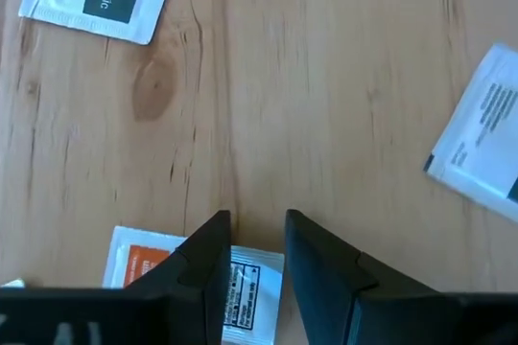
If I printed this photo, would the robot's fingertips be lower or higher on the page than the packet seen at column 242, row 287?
Higher
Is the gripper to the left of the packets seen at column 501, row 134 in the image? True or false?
True
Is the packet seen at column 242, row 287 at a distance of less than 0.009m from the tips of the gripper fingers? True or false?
False
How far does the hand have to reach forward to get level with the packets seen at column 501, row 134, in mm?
11mm
